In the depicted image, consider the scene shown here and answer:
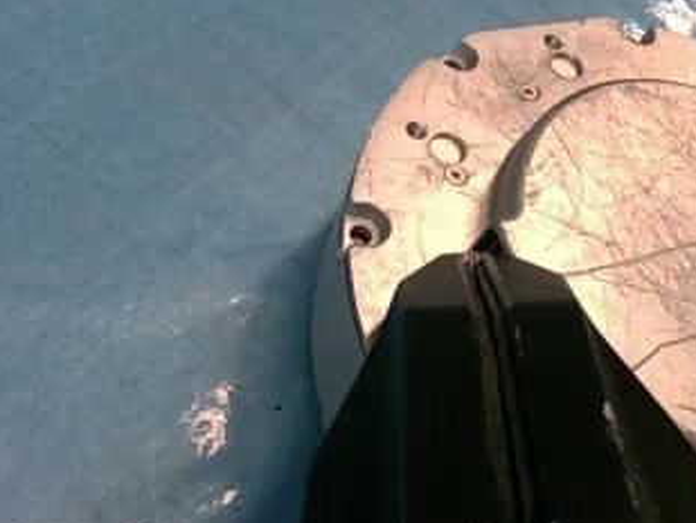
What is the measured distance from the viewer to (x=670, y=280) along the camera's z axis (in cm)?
10.6

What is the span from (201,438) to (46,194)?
43 millimetres

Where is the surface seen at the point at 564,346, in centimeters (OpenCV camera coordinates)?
(1.8, 0.7, 7.5)

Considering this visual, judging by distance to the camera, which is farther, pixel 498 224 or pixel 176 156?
pixel 176 156

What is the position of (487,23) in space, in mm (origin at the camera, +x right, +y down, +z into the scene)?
(29, -48, 176)

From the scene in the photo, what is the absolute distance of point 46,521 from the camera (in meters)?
0.11

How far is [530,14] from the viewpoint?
0.18 m

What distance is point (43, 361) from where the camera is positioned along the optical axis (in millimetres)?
122

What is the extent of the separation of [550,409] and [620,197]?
0.161 ft

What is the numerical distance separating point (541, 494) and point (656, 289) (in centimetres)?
4.9

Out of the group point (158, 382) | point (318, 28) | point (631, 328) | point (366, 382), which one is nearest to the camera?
point (366, 382)

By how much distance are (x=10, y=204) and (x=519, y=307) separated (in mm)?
81

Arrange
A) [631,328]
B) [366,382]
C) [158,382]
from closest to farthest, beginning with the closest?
1. [366,382]
2. [631,328]
3. [158,382]

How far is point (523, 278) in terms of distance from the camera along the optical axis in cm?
9.1

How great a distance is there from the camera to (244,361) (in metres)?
0.13

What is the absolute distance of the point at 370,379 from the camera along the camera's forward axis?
0.08 metres

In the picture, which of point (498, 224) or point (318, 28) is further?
point (318, 28)

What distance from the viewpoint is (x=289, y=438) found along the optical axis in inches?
5.04

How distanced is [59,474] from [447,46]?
0.10m

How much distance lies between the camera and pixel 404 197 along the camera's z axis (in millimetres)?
108

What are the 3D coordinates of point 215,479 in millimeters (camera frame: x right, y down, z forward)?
(-17, 29, 122)

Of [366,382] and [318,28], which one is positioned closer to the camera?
[366,382]
